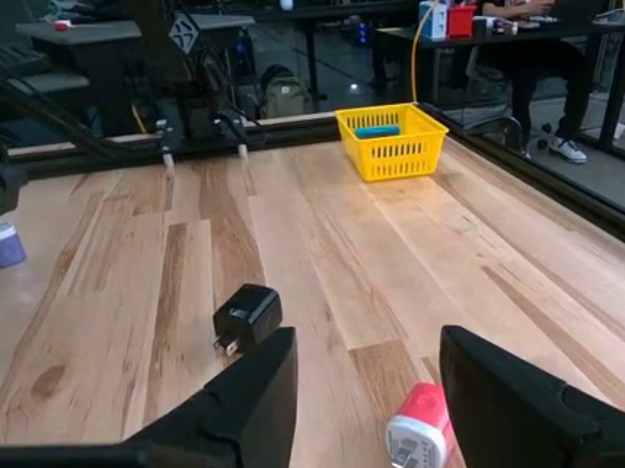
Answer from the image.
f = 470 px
A bar sliding in from the left side of the image would reach which one last, the red-white plug at (418,432) or the black plug at (246,318)?
the red-white plug

If the box drawn around the red-white plug at (418,432) is expanded until it covers the black plug at (246,318) too, which vertical edge of the box stays where it was, the right or left one?
right

If y increases upward from the bottom of the image, is the y of the red-white plug at (418,432) minus the y of the black plug at (246,318) negative or positive?
negative

